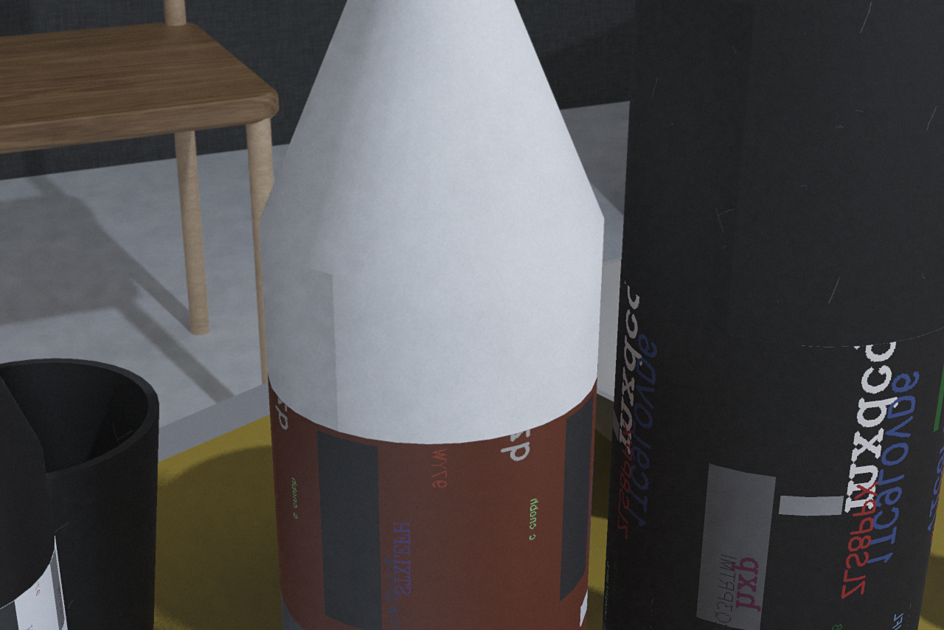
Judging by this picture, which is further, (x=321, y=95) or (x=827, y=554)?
(x=827, y=554)

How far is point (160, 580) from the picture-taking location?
51.3 centimetres

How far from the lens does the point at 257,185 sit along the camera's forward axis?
1674 millimetres

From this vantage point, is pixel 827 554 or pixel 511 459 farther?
pixel 827 554

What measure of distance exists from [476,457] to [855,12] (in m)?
0.122

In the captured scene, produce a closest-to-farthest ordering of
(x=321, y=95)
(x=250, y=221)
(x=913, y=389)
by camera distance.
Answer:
(x=321, y=95), (x=913, y=389), (x=250, y=221)

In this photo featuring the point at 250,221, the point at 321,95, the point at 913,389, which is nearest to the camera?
the point at 321,95

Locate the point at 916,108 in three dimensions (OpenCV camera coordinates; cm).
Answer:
(9.6, -4.5, 31.1)

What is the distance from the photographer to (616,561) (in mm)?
396

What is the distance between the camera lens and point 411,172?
285mm

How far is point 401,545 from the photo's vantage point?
311mm

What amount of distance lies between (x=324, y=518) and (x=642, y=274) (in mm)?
100

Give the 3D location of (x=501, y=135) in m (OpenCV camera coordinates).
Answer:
(0.006, -0.036, 0.289)

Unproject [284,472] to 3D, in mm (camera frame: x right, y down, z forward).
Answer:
(-42, 35, 325)

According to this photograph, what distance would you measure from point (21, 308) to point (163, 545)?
1.784 metres

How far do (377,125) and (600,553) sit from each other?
0.282 m

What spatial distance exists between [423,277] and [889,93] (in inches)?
4.28

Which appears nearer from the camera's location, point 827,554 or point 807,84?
point 807,84

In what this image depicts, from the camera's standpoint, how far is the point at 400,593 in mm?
316

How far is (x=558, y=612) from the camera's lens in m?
0.334

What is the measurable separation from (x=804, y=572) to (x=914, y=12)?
13.9 cm

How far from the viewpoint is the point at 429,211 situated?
28.5 centimetres

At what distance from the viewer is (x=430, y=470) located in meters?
0.303
